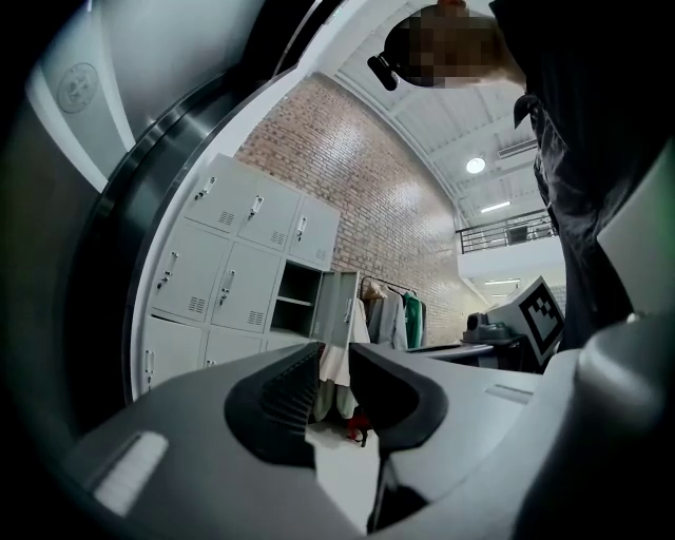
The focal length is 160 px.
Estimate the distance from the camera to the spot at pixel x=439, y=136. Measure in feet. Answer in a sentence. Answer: From the lens, the spot at pixel x=439, y=136 is about 11.1 feet away.
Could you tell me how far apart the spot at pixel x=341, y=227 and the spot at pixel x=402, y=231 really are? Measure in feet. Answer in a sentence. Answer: The 3D distance between the spot at pixel x=341, y=227 and the spot at pixel x=402, y=231 comes to 4.5 feet.
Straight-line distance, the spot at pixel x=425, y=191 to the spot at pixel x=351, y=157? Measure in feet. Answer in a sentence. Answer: The spot at pixel x=425, y=191 and the spot at pixel x=351, y=157 are 9.3 feet apart.
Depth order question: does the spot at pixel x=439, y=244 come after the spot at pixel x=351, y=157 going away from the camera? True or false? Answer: True.
